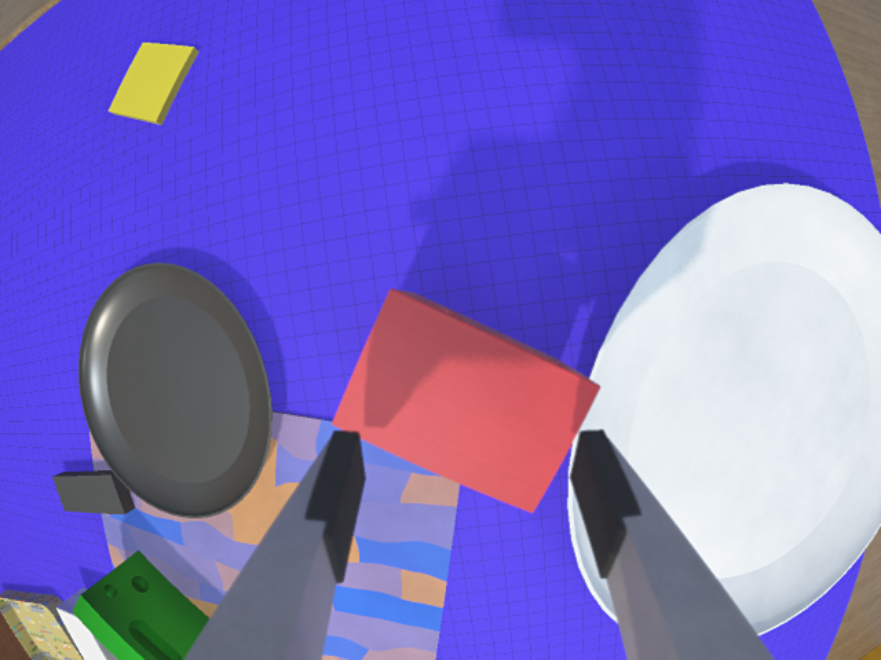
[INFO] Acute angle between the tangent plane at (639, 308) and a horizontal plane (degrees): 39 degrees
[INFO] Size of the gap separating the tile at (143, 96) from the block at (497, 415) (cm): 19.4cm
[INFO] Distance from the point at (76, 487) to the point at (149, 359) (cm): 12.7cm
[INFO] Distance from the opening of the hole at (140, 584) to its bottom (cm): 1.1cm
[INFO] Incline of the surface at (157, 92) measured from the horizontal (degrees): 0 degrees
